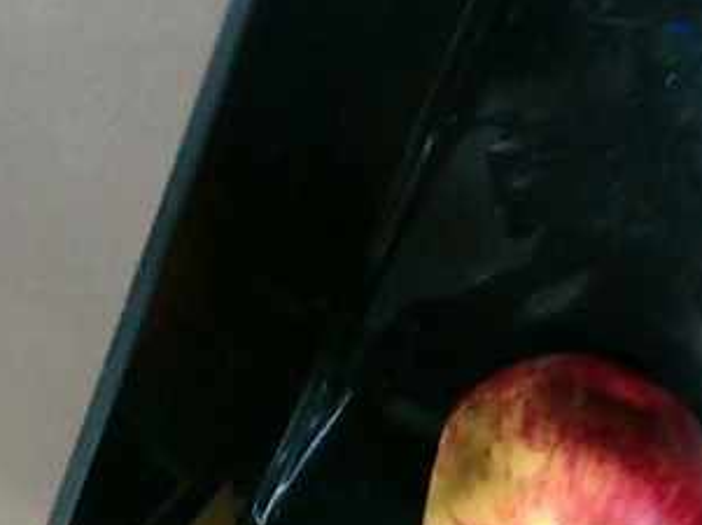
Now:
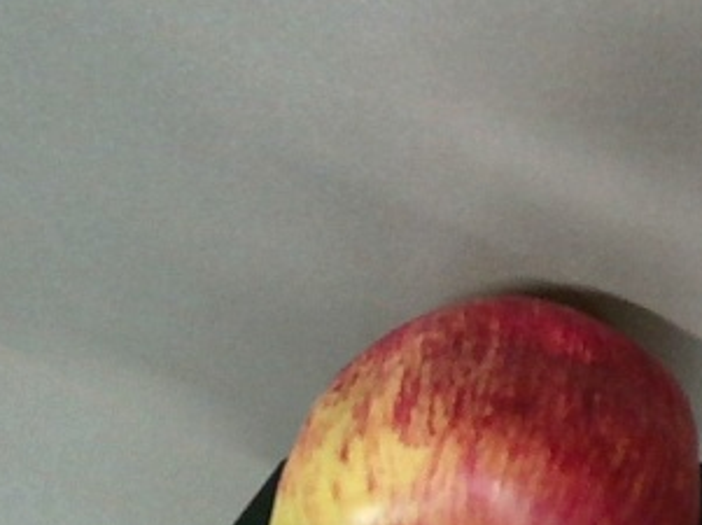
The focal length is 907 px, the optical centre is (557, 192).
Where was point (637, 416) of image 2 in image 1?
moved
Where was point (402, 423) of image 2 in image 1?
moved
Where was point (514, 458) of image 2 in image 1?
moved
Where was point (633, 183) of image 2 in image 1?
out of view
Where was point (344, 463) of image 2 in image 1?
moved
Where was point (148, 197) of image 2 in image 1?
out of view
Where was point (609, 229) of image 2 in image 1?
out of view
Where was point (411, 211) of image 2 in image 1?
out of view
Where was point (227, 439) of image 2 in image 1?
out of view
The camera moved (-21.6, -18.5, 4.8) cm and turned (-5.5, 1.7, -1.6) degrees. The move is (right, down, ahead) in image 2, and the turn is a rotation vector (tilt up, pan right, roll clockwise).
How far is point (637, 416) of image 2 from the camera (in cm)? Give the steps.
In image 1: it moved, so can't triangulate
Depth ≈ 13.2 cm
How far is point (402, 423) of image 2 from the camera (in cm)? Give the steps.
In image 1: it moved, so can't triangulate
Depth ≈ 12.3 cm
